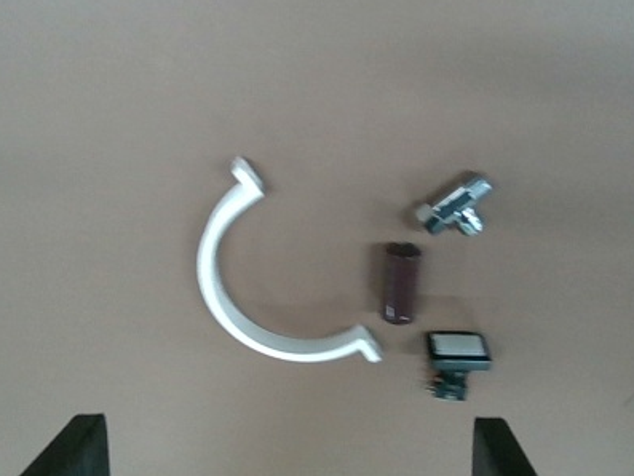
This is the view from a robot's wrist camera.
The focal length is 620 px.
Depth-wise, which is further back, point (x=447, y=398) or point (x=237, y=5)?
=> Point (x=447, y=398)
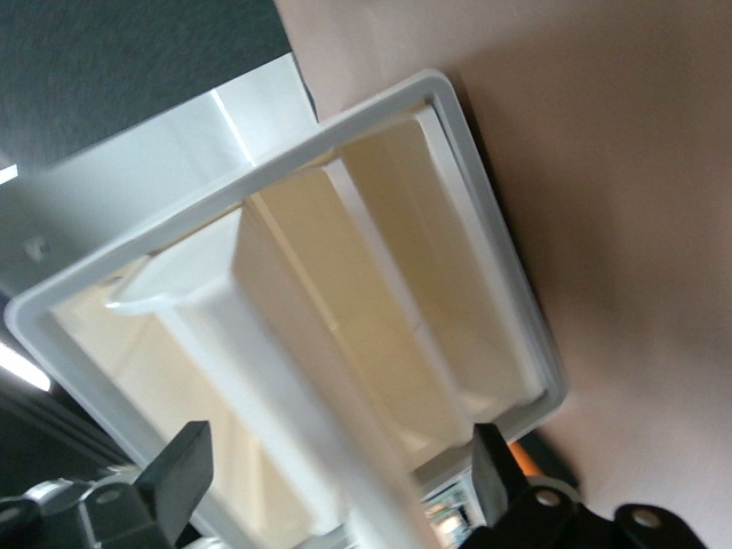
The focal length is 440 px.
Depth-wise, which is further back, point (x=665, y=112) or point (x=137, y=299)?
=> Point (x=137, y=299)
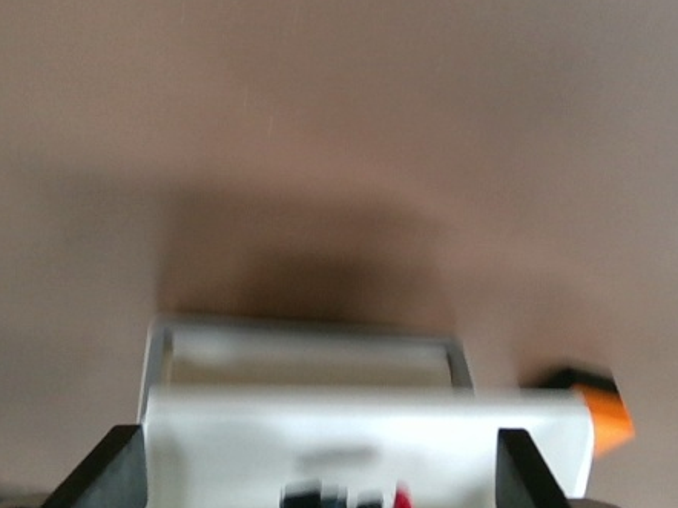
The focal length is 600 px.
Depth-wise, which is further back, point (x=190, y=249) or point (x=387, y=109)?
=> Point (x=190, y=249)
